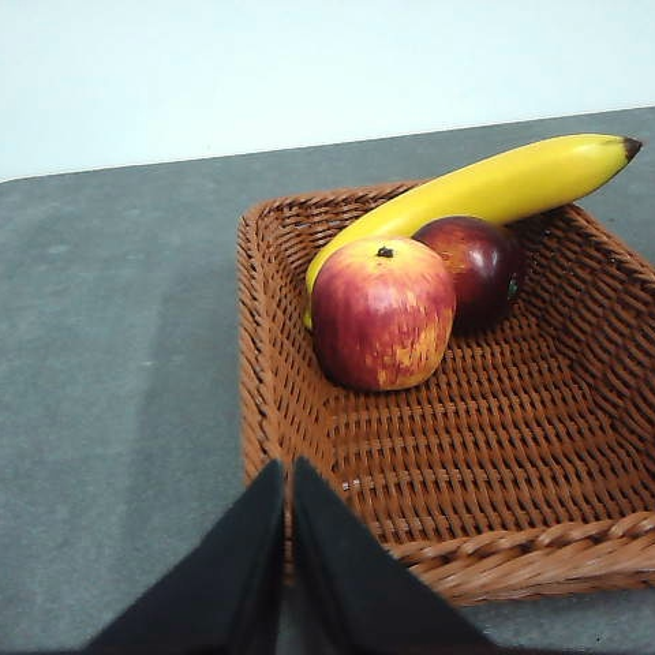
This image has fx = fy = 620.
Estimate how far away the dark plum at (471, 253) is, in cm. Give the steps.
Physical size ~ 5.5 cm
Edge pixels: (454, 218), (499, 310)
Size in pixels = sqrt((499 - 454)**2 + (310 - 218)**2) = 102 px
Distance = focal length * physical size / size in pixels = 620 * 5.5 / 102 = 33.4 cm
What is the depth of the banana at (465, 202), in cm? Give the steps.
Physical size ~ 18.2 cm
Edge pixels: (314, 256), (636, 142)
Size in pixels = sqrt((636 - 314)**2 + (256 - 142)**2) = 342 px
Distance = focal length * physical size / size in pixels = 620 * 18.2 / 342 = 33.0 cm
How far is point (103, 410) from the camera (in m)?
0.334
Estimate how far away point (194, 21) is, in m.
0.616
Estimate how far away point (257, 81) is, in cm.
65.4
